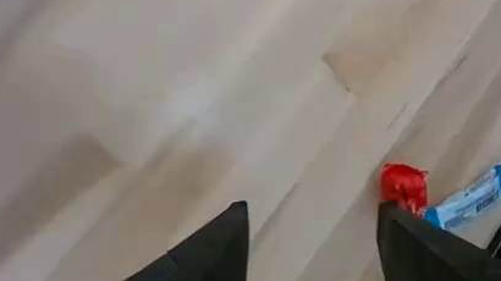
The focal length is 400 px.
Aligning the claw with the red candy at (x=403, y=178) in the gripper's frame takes 0.08 m right and 0.06 m down.
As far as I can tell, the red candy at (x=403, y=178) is 0.29 m from the camera.
